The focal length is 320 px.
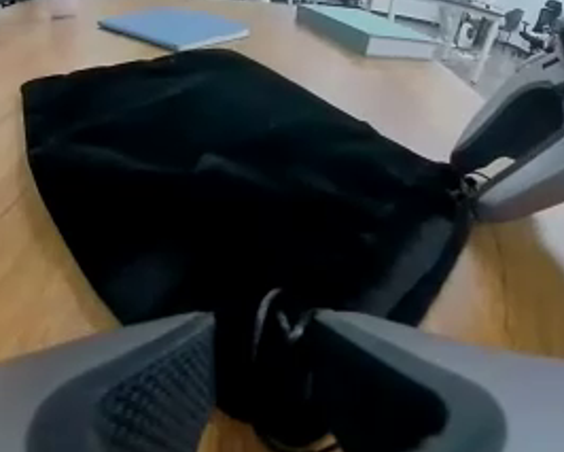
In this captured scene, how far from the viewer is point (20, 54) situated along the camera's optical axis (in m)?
0.292

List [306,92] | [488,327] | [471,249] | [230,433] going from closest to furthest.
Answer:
[230,433]
[488,327]
[471,249]
[306,92]

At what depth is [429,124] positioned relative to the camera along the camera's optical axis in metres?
0.293

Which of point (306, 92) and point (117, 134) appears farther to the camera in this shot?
point (306, 92)

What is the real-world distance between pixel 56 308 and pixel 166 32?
0.401 metres

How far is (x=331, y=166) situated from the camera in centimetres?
19.9

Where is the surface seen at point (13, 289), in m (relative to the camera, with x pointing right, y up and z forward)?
(-0.116, -0.033, 0.115)

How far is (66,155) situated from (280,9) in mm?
693

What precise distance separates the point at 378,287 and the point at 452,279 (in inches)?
1.92

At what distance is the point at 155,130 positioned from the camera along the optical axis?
0.198m

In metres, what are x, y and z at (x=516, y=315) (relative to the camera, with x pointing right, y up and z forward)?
(0.121, -0.050, 0.149)

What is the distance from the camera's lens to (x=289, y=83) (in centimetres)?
28.4

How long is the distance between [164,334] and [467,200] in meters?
0.195

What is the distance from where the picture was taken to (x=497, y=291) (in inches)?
6.24

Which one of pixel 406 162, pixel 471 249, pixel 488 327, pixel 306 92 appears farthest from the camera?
pixel 306 92

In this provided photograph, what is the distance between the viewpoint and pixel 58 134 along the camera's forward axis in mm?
181

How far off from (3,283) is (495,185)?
0.264 m

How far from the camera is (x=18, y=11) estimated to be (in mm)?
456

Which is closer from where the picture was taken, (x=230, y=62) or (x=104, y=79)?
(x=104, y=79)

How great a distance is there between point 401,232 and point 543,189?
0.281 ft

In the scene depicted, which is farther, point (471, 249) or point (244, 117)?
point (244, 117)

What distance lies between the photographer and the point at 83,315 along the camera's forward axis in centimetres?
11.8

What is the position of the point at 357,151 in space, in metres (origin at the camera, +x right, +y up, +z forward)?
(0.052, 0.049, 0.211)
